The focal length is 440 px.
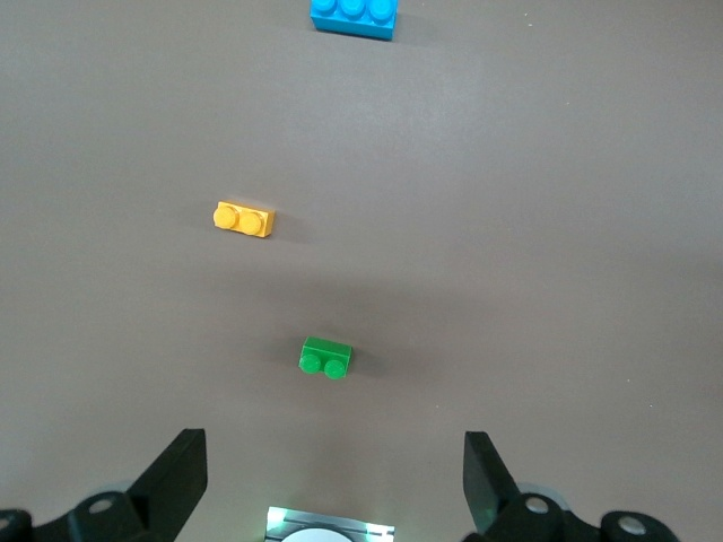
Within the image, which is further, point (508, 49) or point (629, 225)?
point (629, 225)

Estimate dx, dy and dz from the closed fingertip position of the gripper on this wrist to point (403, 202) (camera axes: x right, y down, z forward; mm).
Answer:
(60, -156, 397)

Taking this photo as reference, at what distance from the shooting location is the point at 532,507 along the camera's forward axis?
4.04 inches

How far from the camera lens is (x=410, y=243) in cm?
57.2

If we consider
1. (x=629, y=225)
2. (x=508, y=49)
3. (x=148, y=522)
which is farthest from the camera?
(x=629, y=225)

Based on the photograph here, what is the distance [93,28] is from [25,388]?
502mm

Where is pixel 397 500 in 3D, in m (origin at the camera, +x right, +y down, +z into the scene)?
(0.048, 0.339, 0.656)

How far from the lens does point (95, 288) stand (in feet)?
1.951

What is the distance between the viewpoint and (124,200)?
0.568m

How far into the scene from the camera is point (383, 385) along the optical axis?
61.5 centimetres

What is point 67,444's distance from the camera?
648 millimetres

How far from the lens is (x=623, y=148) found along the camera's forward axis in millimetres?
540

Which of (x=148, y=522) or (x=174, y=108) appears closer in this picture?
(x=148, y=522)

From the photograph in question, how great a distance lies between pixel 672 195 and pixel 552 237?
0.157m

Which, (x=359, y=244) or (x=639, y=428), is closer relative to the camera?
(x=359, y=244)

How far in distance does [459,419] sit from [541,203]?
0.318 m

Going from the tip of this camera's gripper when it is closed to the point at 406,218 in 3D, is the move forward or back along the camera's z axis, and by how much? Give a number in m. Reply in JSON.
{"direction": "forward", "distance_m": 0.401}

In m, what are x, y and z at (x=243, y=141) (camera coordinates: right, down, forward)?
(-0.153, -0.169, 0.550)

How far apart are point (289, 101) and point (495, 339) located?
41.0cm

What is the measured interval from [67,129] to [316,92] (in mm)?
322

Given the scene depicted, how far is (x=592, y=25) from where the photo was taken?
0.511 meters

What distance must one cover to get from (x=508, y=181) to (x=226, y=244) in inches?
14.73

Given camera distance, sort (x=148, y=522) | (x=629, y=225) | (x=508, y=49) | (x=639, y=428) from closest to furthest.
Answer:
(x=148, y=522), (x=508, y=49), (x=629, y=225), (x=639, y=428)

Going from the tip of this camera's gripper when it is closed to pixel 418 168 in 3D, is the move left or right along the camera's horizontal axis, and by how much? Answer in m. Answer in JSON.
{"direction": "right", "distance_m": 0.078}

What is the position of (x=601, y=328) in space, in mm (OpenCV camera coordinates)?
(321, 71, 590)

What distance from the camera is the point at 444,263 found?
576mm

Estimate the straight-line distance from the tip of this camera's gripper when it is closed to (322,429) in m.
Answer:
0.498
